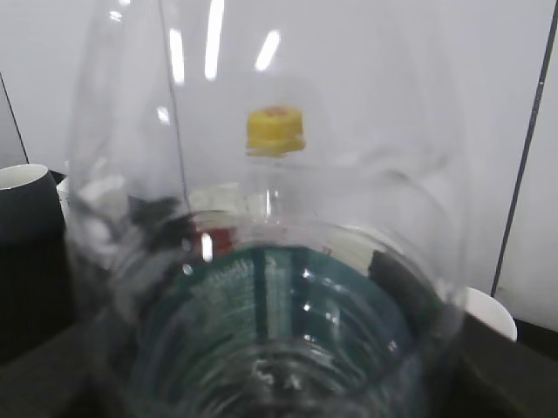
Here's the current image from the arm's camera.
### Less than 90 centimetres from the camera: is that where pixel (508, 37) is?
yes

